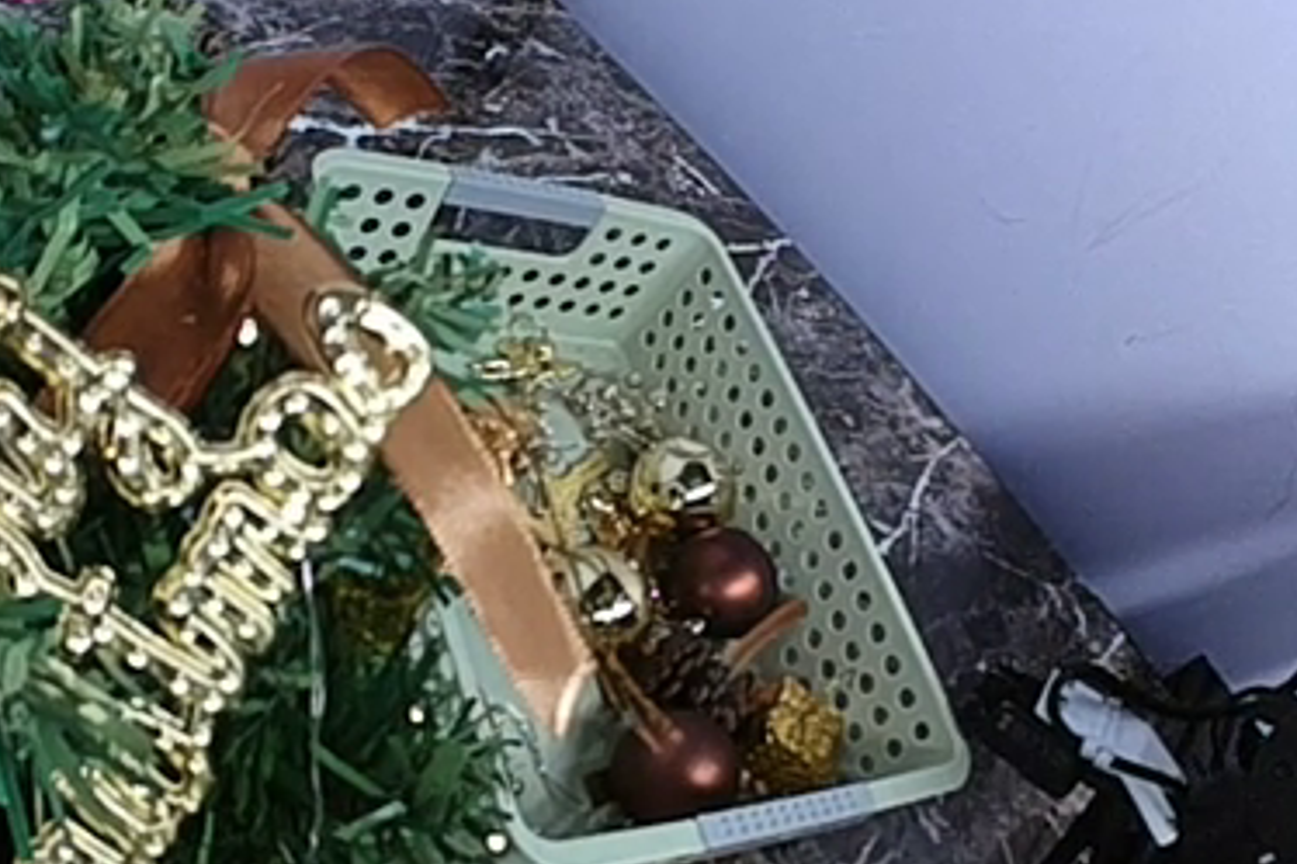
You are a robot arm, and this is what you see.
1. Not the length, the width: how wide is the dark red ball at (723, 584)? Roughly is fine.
~2 in.
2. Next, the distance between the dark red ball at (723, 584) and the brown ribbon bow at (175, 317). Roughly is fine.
~15 in.
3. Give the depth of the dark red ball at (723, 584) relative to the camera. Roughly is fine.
~19 in.
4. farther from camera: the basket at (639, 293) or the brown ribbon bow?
The basket.
